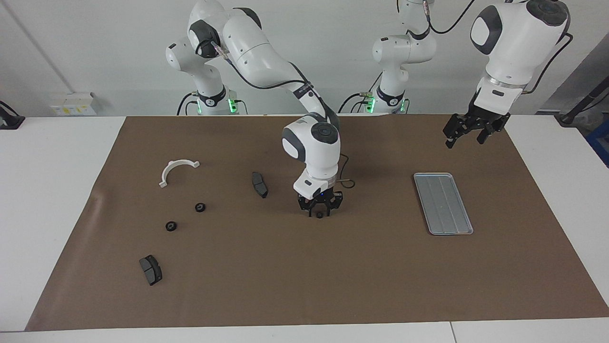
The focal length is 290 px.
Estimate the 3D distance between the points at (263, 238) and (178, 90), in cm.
137.0
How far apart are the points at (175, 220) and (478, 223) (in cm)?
99.5
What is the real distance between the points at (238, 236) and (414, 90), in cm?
158.5
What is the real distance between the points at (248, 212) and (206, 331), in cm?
35.7
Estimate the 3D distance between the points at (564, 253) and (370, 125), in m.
0.768
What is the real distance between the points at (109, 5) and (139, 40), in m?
0.194
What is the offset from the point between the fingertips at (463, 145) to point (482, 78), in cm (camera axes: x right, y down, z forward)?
-4.2, -12.8, -15.4
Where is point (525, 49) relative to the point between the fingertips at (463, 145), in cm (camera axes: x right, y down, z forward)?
-1.9, -15.2, -24.2
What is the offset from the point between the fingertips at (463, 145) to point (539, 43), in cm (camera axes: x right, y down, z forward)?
-0.4, -15.6, -25.8
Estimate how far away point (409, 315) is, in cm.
79.6
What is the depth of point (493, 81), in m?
0.601
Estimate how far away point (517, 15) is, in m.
0.532
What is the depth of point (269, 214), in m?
0.972
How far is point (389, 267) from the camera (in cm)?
87.6
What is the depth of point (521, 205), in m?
1.015
